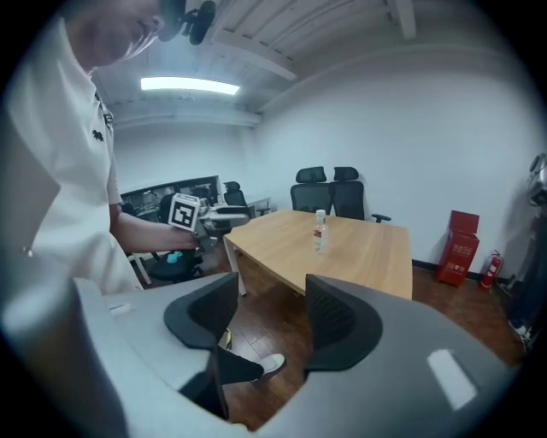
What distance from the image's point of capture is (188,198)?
0.802 feet

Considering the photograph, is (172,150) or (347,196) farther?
(172,150)

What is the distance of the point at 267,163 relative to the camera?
2196mm

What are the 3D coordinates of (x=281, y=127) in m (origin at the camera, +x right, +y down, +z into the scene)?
(0.102, -1.379, 1.711)

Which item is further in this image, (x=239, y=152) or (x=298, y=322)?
(x=239, y=152)

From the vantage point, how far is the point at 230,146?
7.807ft

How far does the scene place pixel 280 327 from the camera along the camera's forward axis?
750mm

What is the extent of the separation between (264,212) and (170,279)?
53.02 inches

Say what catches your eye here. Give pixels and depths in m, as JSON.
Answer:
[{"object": "bottle", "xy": [321, 230], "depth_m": 0.462}]

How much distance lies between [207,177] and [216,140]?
762mm

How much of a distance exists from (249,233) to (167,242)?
54.7cm

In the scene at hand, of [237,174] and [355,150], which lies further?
[237,174]

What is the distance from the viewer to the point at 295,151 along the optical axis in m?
1.68

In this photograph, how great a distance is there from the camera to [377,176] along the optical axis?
40.06 inches

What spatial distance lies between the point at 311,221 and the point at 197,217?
75.7 centimetres

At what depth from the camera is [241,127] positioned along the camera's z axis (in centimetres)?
233.4

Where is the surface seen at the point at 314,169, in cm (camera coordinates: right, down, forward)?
(35.3, -43.9, 109.7)

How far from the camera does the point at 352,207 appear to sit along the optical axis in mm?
1182
